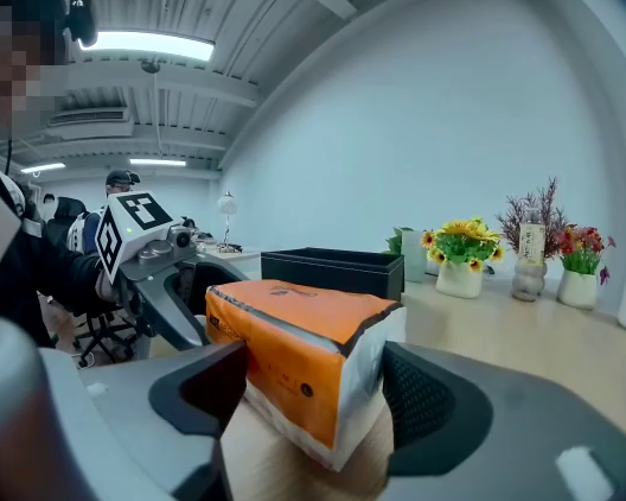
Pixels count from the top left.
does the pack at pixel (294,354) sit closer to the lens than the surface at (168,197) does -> yes
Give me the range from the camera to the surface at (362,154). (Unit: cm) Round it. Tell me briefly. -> The surface at (362,154) lies at roughly 108 cm from the camera.
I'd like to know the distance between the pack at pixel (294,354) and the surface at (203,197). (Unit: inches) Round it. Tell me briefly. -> From the pack at pixel (294,354) to the surface at (203,197) it is 210 in.
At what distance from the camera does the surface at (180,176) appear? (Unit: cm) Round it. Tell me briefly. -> The camera sees the surface at (180,176) at a depth of 371 cm.
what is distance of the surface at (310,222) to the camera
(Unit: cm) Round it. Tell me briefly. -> The range from the camera to the surface at (310,222) is 156 cm.
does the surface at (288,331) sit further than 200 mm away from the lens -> no
